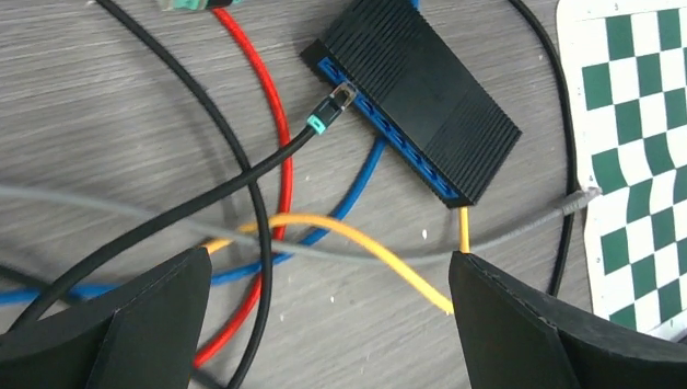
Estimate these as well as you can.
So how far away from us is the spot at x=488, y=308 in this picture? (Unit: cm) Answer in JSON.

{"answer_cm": 11.3}

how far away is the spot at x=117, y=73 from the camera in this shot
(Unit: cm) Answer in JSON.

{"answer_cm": 24.1}

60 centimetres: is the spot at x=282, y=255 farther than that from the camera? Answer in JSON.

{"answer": false}

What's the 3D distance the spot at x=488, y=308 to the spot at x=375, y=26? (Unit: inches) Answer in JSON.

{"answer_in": 8.0}

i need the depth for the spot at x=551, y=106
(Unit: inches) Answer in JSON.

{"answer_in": 15.1}

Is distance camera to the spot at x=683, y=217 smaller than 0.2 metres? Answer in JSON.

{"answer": false}

